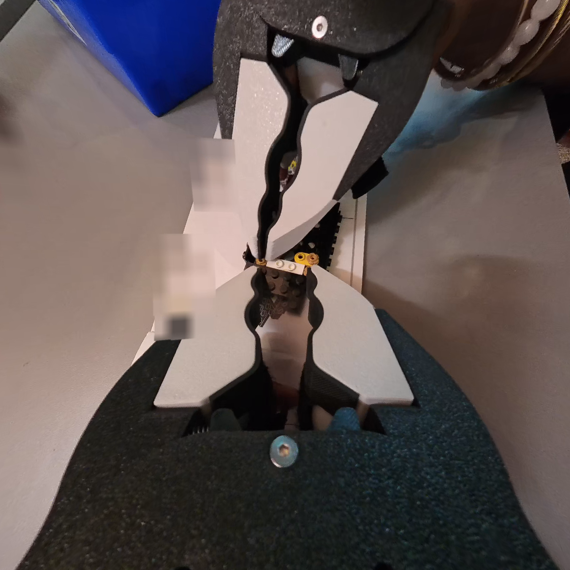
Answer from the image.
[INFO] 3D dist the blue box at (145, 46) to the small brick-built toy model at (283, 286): 20.7 centimeters
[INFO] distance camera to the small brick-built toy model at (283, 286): 14.6 centimeters
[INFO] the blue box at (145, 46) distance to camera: 17.7 centimeters
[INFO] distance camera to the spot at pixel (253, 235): 13.7 centimeters
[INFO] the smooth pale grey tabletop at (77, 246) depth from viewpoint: 17.9 centimeters
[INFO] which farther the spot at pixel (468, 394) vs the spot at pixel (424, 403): the spot at pixel (468, 394)
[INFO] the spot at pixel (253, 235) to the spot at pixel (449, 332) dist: 12.8 centimeters
